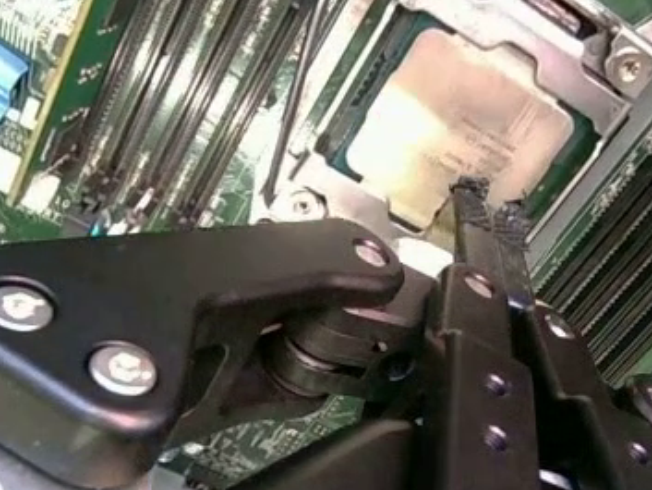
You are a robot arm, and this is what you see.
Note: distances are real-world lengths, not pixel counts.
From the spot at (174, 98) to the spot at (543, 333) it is 10.4 cm.
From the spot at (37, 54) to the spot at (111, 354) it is 12.7 cm.
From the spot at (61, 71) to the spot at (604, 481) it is 12.0 cm.
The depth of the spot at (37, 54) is 18.0 cm.
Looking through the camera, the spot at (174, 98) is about 17.7 cm away.
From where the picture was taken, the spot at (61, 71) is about 14.6 cm away.
